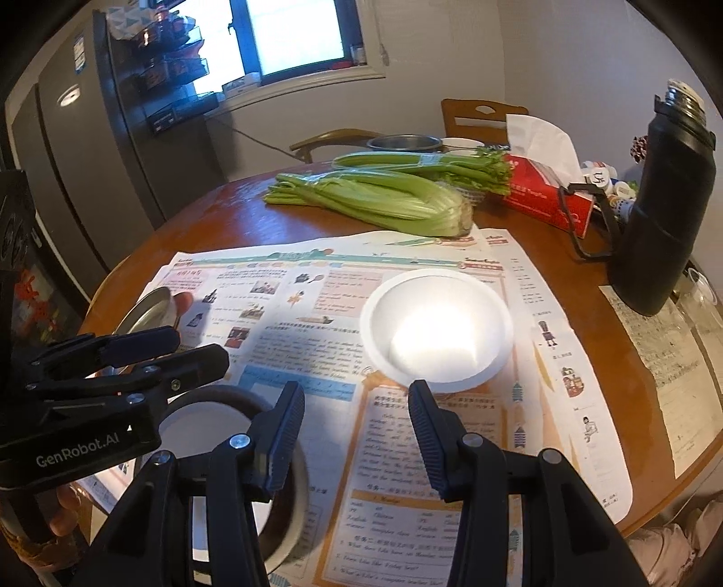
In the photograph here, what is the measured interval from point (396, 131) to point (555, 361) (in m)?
1.332

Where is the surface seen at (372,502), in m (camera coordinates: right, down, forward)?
(0.009, 0.124, 0.155)

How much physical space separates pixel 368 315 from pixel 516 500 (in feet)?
0.562

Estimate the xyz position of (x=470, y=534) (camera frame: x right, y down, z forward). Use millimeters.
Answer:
(24, 47, 42)

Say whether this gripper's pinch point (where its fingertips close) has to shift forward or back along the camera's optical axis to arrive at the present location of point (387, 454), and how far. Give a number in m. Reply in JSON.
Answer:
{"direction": "forward", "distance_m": 0.049}

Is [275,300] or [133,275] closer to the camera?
[275,300]

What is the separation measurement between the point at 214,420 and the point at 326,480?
87 millimetres

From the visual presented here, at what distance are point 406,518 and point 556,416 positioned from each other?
0.139 metres

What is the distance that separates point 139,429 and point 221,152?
1.585 metres

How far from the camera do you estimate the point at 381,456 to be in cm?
17.7

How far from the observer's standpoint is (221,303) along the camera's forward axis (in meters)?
0.312

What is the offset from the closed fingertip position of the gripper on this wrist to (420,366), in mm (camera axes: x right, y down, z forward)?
(49, 5, 90)

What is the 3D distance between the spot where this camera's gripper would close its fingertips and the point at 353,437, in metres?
0.079

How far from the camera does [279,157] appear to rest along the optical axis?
1239 mm

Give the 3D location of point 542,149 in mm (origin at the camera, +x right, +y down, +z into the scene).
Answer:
(291, -264, 308)

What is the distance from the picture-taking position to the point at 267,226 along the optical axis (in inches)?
17.24

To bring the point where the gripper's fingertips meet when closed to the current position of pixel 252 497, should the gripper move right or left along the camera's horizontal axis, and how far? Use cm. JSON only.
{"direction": "left", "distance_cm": 3.1}

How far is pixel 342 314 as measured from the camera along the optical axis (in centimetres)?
27.0

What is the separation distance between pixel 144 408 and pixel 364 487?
15.0 centimetres

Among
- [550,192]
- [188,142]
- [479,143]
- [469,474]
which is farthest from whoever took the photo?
[188,142]

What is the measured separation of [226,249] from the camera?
1.336ft

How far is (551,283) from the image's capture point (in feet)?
0.871

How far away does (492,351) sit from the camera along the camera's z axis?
0.174 metres

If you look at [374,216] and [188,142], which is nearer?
[374,216]

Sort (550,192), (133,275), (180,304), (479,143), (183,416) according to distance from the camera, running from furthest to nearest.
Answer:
(479,143) → (133,275) → (550,192) → (180,304) → (183,416)

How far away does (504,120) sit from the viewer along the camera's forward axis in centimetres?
87.2

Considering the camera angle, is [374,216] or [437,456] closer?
[437,456]
